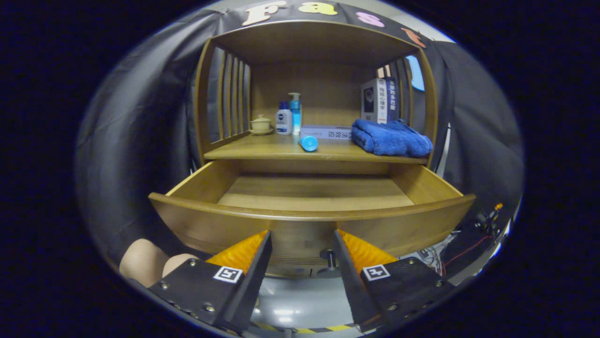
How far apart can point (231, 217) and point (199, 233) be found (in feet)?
0.277

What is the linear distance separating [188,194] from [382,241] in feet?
1.071

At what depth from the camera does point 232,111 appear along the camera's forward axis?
0.426m

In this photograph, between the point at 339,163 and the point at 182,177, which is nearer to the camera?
the point at 339,163

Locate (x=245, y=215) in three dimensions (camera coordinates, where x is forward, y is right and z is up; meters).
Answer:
(0.143, -0.061, -0.047)

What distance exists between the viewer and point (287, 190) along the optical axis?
0.395 metres

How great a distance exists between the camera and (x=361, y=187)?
39.7 cm

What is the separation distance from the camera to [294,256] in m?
0.167

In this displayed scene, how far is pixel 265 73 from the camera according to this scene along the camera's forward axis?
491mm

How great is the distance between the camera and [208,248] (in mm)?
178

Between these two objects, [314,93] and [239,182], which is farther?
[314,93]

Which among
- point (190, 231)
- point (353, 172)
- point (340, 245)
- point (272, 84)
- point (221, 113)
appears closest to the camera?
point (340, 245)

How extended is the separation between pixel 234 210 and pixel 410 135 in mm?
358

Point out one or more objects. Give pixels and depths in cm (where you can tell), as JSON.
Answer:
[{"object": "folded blue terry towel", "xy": [391, 137], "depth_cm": 26.7}, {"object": "clear blue pump bottle", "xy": [295, 113]}, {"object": "small dark knob", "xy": [330, 258]}, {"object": "table", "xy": [262, 151], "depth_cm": 31.4}, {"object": "saucer", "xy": [262, 132], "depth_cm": 51.4}, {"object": "flat pale box", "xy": [326, 132], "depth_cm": 44.3}]

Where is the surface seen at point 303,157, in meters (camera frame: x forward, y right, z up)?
(0.292, -0.002, 0.038)

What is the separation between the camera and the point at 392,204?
31.8cm

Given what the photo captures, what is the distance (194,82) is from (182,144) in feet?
1.235

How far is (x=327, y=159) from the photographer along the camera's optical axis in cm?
29.2
